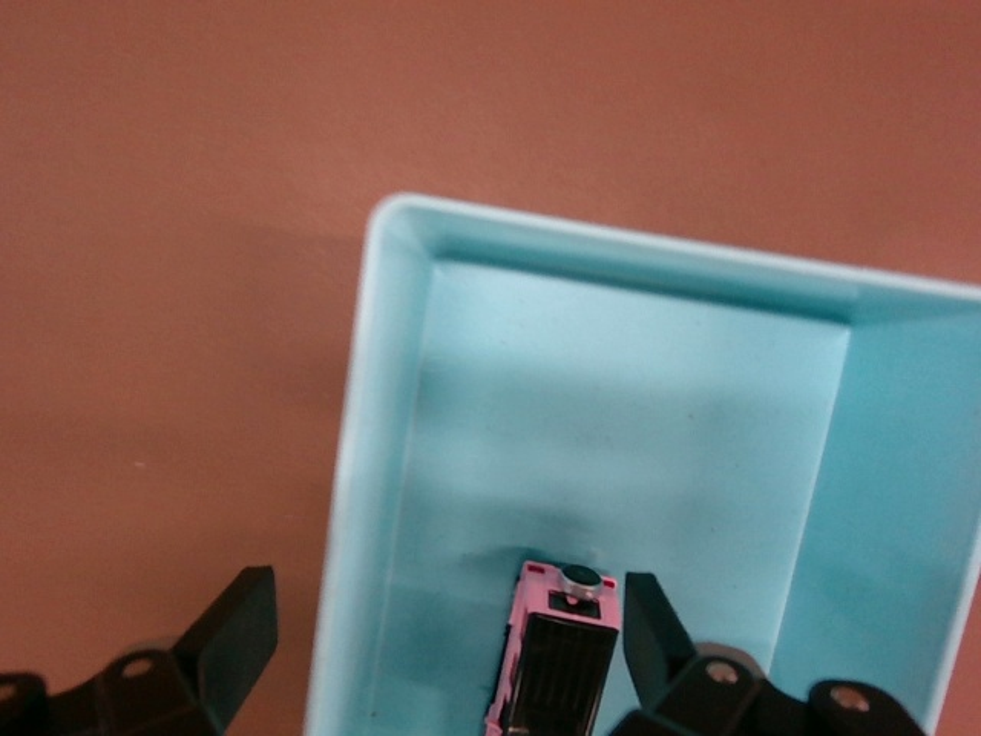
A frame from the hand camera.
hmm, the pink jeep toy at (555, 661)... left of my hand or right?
right

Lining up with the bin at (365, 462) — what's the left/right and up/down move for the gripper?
left 1.6 inches and up 0.6 inches

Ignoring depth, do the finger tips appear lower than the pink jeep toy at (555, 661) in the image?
no

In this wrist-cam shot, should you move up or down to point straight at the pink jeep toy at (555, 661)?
down

